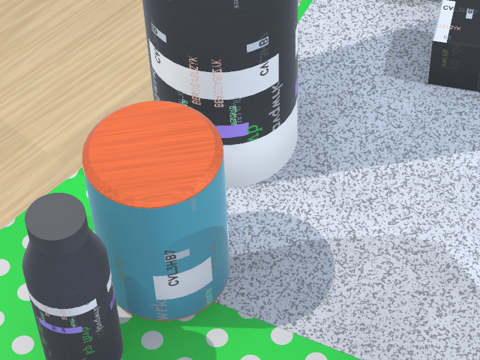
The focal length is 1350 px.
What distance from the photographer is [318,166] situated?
834 millimetres

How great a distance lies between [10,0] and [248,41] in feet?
5.469

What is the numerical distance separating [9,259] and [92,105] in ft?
4.546

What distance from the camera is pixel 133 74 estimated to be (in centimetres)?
220.9

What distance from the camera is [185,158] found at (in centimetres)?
69.5

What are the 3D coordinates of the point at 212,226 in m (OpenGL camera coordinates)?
(-0.015, -0.025, -0.718)

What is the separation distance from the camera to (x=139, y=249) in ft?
2.325

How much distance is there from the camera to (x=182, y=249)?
712mm

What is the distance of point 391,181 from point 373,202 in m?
0.020

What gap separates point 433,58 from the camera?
85.7 cm

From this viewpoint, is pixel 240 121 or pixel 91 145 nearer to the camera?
pixel 91 145

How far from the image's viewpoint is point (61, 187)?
0.830 metres

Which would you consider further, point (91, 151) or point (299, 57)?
point (299, 57)

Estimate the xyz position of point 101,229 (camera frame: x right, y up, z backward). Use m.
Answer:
(-0.074, -0.026, -0.717)

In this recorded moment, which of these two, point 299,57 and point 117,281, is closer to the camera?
point 117,281

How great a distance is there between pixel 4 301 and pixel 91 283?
11.6cm

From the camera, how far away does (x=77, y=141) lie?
2118 mm
